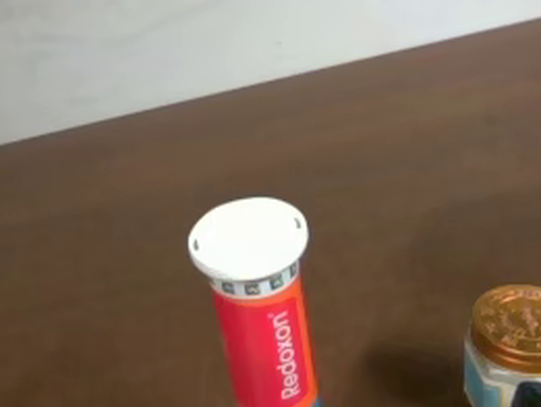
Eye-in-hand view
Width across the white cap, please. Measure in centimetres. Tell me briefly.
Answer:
I'd estimate 3.2 centimetres.
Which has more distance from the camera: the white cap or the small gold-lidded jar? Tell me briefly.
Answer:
The small gold-lidded jar.
